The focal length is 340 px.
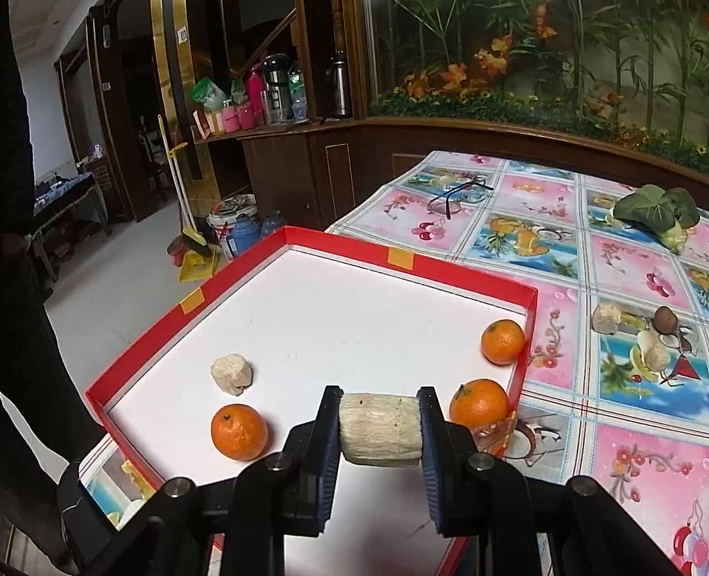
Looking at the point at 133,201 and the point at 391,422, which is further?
the point at 133,201

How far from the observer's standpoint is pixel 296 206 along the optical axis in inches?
63.23

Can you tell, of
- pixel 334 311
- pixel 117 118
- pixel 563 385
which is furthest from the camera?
pixel 117 118

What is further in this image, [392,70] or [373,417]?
[392,70]

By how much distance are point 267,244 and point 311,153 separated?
1.207 m

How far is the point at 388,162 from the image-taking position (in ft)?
4.652

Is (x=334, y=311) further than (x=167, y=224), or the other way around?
(x=167, y=224)

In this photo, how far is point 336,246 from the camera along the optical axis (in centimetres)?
34.0

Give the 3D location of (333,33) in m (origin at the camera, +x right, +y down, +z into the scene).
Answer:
(-0.127, -1.219, 1.320)

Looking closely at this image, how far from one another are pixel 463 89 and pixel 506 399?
1.322 meters

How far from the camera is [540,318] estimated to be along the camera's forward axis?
0.262 m

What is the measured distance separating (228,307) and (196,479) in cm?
16.1

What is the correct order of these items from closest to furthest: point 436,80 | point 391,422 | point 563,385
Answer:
point 391,422
point 563,385
point 436,80

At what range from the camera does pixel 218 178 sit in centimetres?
191.9

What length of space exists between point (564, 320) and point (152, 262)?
256.4 centimetres

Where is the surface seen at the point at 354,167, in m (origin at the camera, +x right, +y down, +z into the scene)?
(-0.004, -0.540, 1.482)

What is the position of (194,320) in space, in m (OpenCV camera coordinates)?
(-0.141, 0.026, 0.278)

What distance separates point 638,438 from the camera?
0.502 ft

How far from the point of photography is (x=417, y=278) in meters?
0.305

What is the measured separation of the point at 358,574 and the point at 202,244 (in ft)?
6.665

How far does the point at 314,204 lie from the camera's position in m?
1.549

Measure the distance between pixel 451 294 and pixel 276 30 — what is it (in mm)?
1948

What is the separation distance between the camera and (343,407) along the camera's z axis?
105mm
